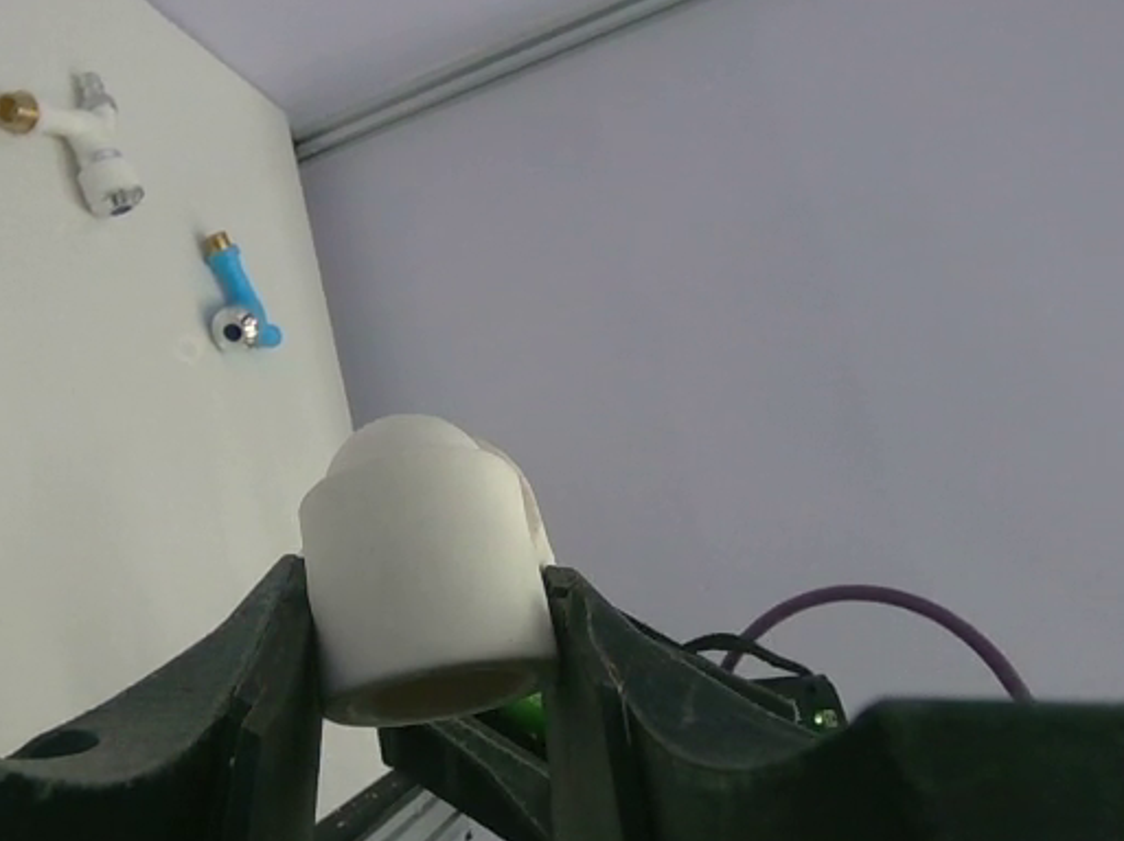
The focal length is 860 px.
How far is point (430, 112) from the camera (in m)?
0.95
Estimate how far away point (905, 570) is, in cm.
78.5
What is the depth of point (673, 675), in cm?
9.2
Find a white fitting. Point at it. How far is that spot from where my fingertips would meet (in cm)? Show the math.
Where the fingertips would meet: pixel (434, 576), depth ≈ 14.9 cm
White fitting: pixel (423, 553), depth ≈ 11.0 cm
Forward = object depth − fingertip depth = 11.0 − 14.9 = -3.9 cm
Right of the fingertips ≈ 0.0 cm
Down from the fingertips ≈ -0.8 cm
Distance = √(forward² + right² + down²) = √((-3.9)² + 0.0² + (-0.8)²) = 4.0 cm
